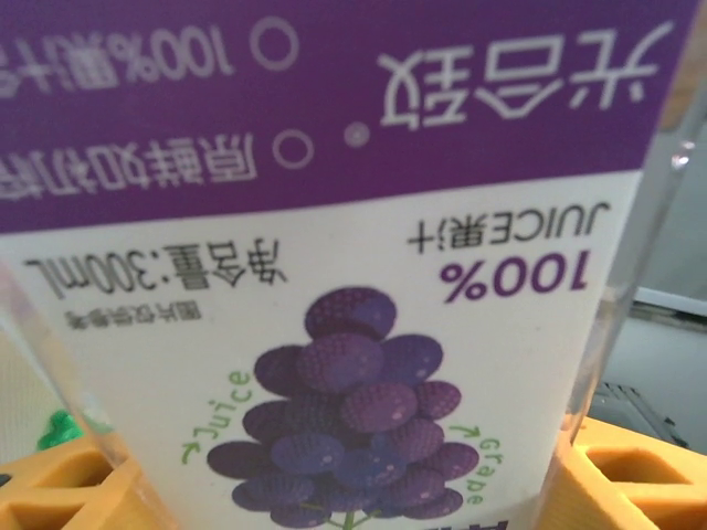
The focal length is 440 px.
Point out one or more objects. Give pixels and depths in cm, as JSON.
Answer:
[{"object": "grape juice bottle", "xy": [333, 332], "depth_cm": 5.2}]

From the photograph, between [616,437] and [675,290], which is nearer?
[616,437]

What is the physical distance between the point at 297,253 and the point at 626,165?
0.116 ft

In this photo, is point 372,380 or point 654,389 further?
point 654,389

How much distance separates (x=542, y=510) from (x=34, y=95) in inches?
3.32

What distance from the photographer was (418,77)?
40 millimetres

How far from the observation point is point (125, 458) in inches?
2.38

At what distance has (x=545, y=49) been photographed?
0.039 m

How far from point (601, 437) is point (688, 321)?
106.5 cm

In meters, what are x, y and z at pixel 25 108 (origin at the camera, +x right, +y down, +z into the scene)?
(-0.029, -0.014, 0.039)

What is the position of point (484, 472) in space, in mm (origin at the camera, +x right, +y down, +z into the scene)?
(20, 31, 64)

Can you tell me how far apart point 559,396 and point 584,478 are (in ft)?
0.043

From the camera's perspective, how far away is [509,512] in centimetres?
6.7

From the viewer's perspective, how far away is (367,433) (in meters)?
0.060

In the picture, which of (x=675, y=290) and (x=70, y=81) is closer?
(x=70, y=81)

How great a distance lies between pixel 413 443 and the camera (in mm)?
61

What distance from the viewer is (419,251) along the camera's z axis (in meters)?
0.048

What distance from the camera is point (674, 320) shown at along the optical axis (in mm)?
897
